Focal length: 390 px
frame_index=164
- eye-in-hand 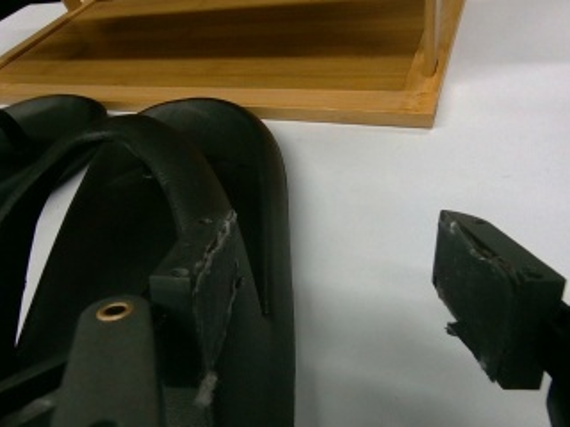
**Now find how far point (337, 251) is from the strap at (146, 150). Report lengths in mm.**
87 millimetres.

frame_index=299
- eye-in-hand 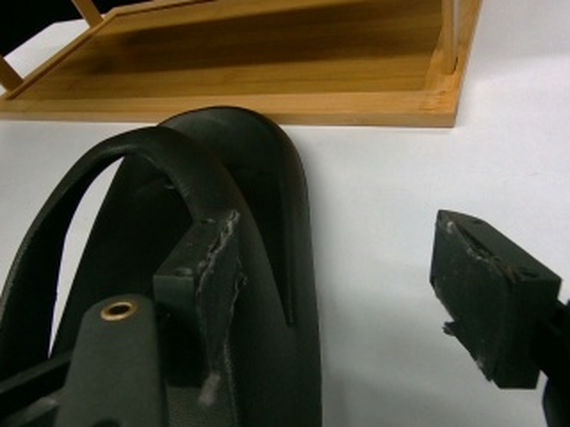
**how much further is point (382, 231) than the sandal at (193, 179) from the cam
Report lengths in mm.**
41 millimetres.

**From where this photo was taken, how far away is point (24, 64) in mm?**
512 millimetres.

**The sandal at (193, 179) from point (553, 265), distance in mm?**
132 millimetres.

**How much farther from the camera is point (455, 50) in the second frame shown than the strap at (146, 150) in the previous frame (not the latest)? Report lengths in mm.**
68 millimetres.

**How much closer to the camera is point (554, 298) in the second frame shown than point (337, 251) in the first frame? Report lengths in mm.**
103 millimetres.

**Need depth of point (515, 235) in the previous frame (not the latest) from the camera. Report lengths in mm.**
151 millimetres.

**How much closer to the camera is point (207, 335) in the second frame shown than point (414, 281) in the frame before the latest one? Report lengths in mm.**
77 millimetres.

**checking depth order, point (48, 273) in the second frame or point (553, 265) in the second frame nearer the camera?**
Point (553, 265) in the second frame.

